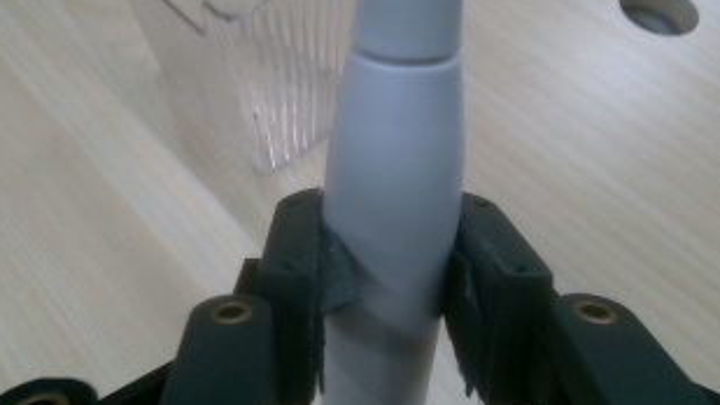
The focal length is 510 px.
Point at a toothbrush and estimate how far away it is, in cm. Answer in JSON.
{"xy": [394, 145], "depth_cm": 7.8}
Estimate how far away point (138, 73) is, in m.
0.29
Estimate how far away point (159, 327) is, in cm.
22.0
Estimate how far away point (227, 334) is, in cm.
6.4
